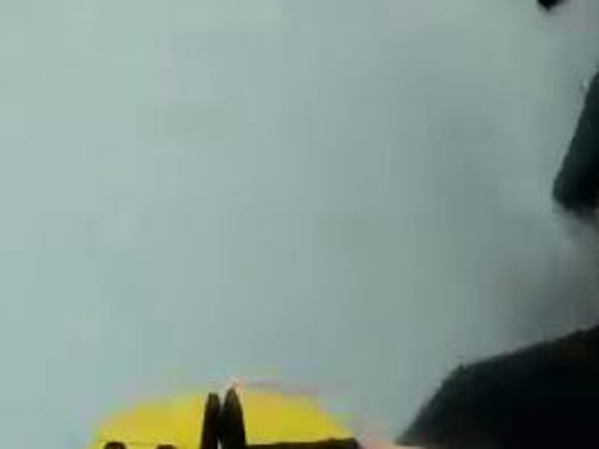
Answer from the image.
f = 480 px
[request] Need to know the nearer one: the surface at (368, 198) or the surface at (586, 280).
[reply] surface at (368, 198)
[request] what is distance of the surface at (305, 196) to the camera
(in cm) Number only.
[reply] 82.5
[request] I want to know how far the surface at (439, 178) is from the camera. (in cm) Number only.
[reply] 101.6
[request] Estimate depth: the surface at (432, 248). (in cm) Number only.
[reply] 93.2
